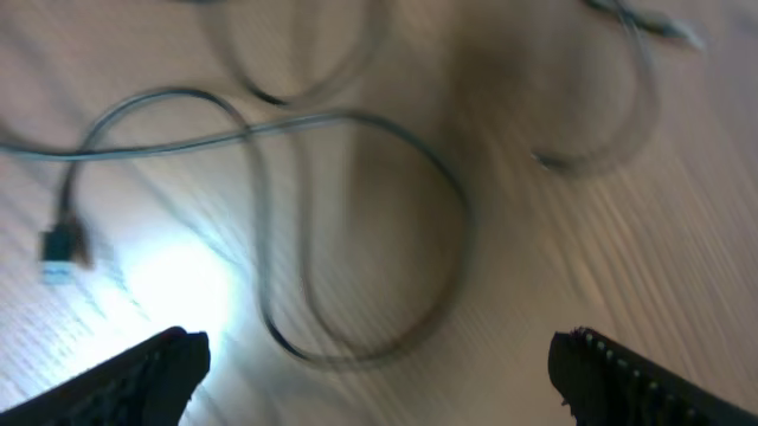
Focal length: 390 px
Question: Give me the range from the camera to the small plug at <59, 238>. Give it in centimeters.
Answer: Approx. 22.3 cm

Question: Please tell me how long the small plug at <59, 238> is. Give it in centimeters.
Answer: Approx. 3.7 cm

